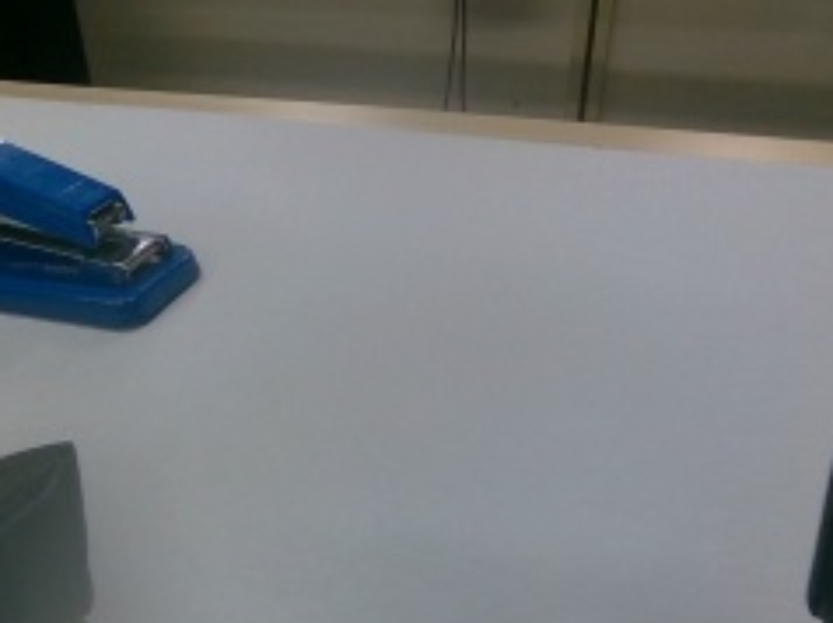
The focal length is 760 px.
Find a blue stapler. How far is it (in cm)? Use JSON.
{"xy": [8, 239], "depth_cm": 27.8}
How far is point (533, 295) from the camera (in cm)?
27.3
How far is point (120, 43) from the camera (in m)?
1.572
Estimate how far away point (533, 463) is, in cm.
20.5
